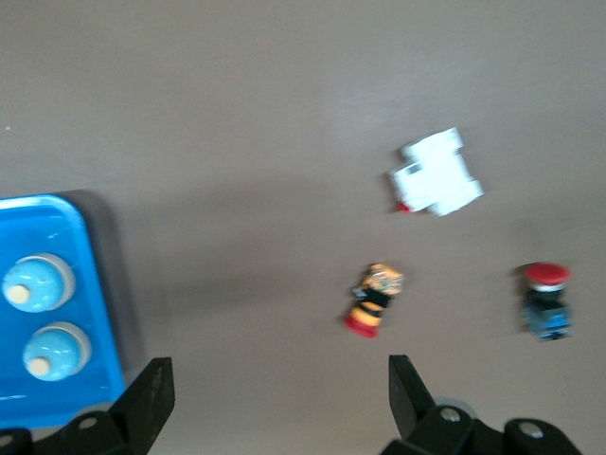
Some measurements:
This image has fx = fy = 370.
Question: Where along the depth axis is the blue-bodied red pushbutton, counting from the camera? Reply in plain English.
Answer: I'd estimate 38.3 cm.

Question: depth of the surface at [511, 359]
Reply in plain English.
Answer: 43.4 cm, roughly.

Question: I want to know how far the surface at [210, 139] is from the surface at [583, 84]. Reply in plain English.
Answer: approx 38.6 cm

